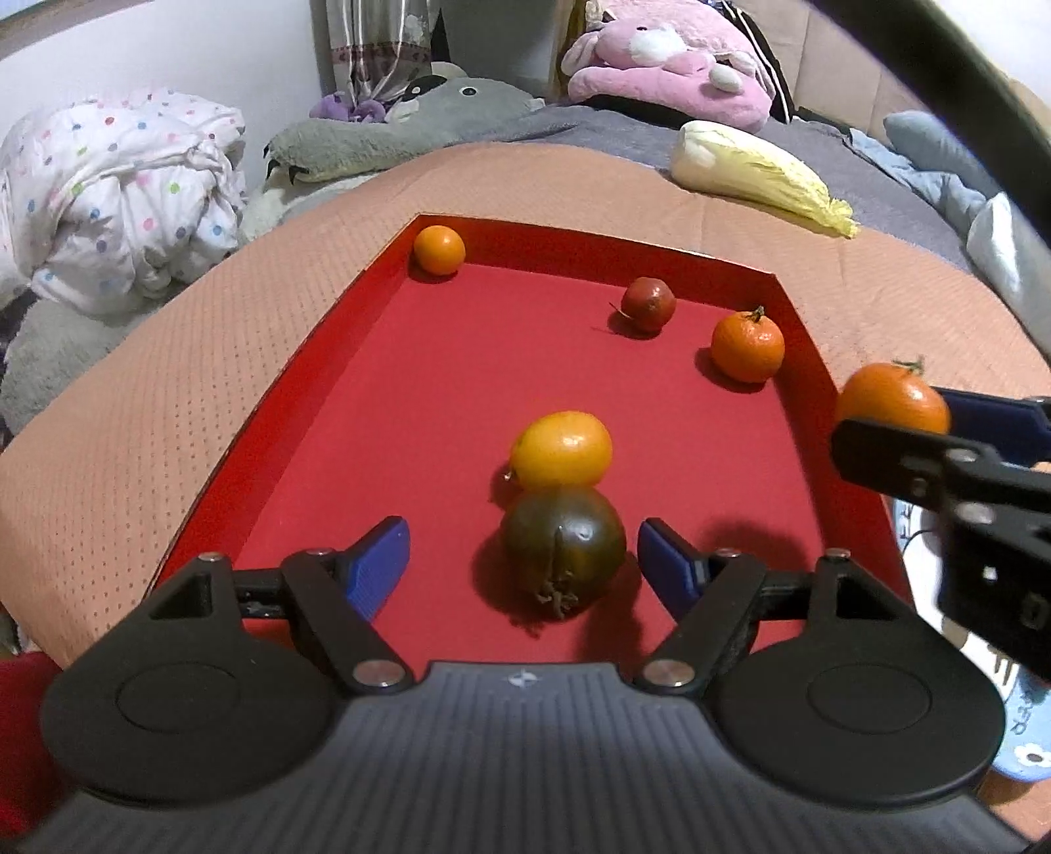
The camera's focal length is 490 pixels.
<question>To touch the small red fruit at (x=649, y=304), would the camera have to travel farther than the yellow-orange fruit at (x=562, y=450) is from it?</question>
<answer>Yes.</answer>
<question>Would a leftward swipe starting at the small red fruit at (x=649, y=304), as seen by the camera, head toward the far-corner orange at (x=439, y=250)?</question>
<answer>Yes.</answer>
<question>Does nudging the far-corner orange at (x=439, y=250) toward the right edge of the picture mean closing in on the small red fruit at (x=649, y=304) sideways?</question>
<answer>Yes.</answer>
